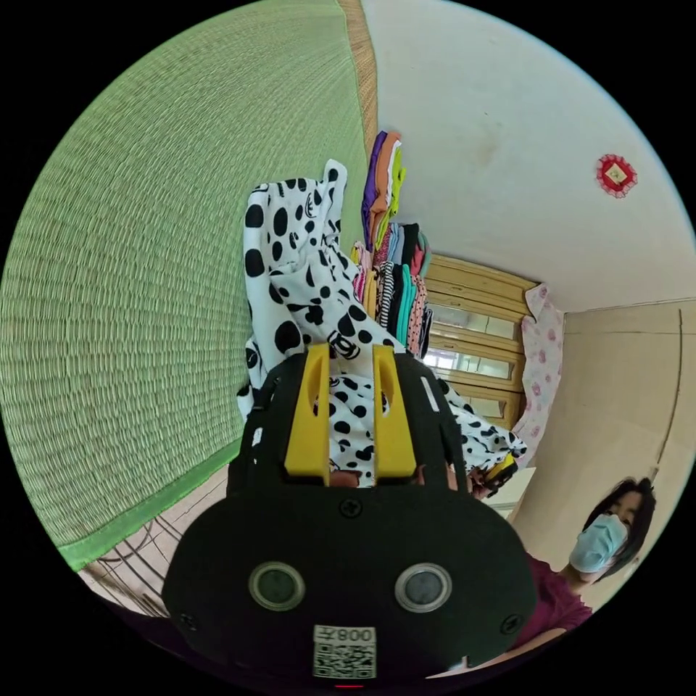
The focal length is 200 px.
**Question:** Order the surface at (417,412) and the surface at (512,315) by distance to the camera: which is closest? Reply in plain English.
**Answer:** Going with the surface at (417,412).

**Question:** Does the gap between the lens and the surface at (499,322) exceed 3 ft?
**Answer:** yep

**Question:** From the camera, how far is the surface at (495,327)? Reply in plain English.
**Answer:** It's about 5.3 ft away.

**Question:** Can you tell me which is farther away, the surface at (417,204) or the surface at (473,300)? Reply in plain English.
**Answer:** The surface at (473,300).

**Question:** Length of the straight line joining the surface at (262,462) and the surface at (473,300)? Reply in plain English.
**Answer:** Somewhere around 6.6 ft.

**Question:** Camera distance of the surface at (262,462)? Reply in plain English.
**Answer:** Looks like 0.2 ft.

